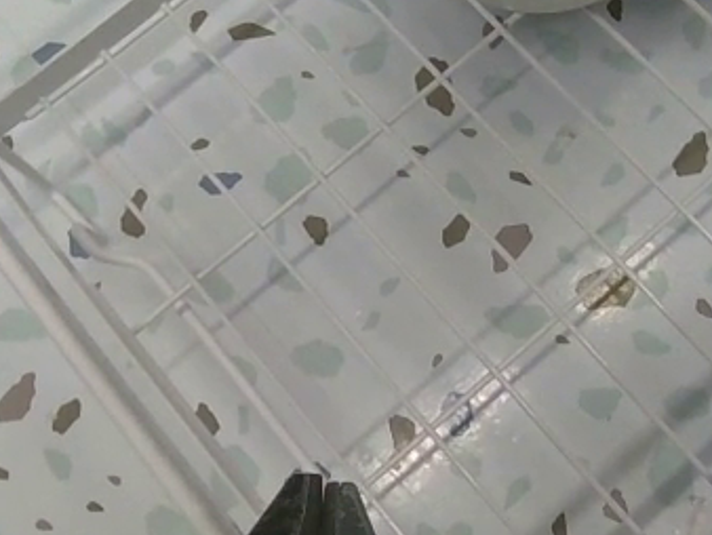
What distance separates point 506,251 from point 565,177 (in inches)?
1.45

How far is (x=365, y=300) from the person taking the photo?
30.4 cm

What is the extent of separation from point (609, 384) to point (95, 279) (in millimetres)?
195

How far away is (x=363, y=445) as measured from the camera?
0.288 meters

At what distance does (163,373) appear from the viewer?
0.986ft

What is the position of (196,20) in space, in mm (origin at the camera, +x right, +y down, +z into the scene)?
(-64, -99, 346)

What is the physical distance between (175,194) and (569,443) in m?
0.175

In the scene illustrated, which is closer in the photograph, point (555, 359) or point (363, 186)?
point (555, 359)

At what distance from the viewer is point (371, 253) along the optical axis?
0.310 meters

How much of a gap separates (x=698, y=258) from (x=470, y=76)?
111mm

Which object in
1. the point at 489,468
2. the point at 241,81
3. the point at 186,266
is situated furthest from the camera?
the point at 241,81

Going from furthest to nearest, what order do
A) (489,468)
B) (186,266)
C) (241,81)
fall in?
(241,81)
(186,266)
(489,468)

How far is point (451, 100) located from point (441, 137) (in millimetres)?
16

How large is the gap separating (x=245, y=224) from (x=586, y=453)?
0.498 ft

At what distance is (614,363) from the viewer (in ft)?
0.952

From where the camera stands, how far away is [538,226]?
0.308 metres

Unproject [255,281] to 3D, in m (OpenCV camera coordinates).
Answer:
(-0.037, 0.006, 0.310)

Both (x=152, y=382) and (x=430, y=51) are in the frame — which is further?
(x=430, y=51)

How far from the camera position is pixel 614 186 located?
311 millimetres

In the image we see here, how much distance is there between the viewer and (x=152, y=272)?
313 mm

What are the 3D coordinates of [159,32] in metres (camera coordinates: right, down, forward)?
(-0.080, -0.094, 0.346)

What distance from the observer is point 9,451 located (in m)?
0.297

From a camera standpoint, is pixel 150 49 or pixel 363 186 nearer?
pixel 363 186
